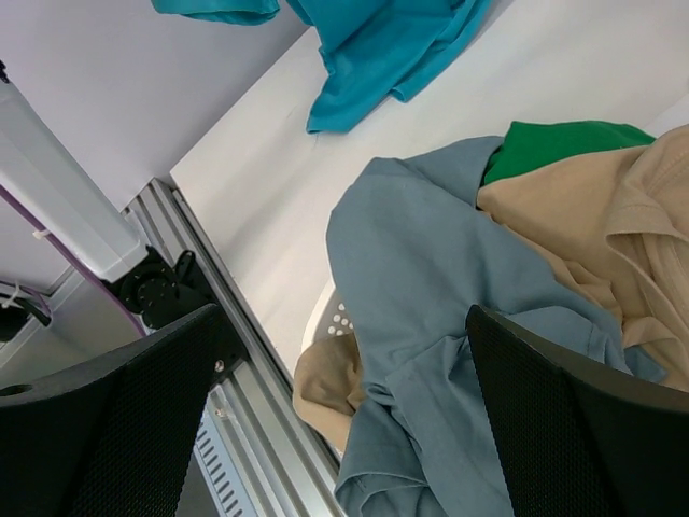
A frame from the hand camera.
If the clothes at (x=431, y=280) moves right, does it get farther from the gripper? Answer yes or no.
=> Yes.
Toward the clothes at (x=431, y=280), how far does the basket at (x=336, y=319) need to go in each camera direction: left/right, up/down, forward/back? I need it in m.
=> Right by 0.071 meters, then up by 0.039 meters, then back by 0.080 meters.
